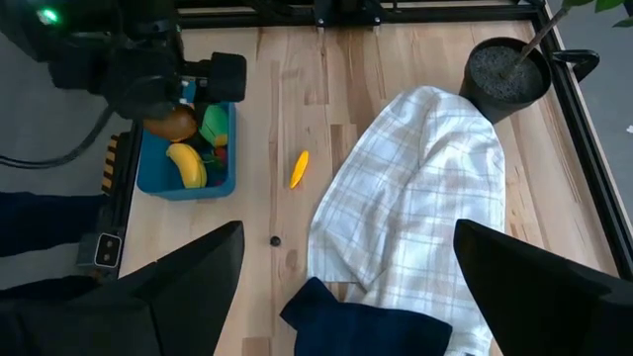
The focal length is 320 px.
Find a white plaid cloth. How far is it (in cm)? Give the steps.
Pixel: (420, 177)
Opposite edges: (397, 307), (423, 87)
Apparent span = √((423 − 397)² + (307 − 87)²) = 222 px
Real span ≈ 32.8 cm
Distance = focal length × real span / apparent span = 320 × 32.8 / 222 = 47.3 cm
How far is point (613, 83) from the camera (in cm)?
137.0
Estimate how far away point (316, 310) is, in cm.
40.3
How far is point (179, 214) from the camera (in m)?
0.490
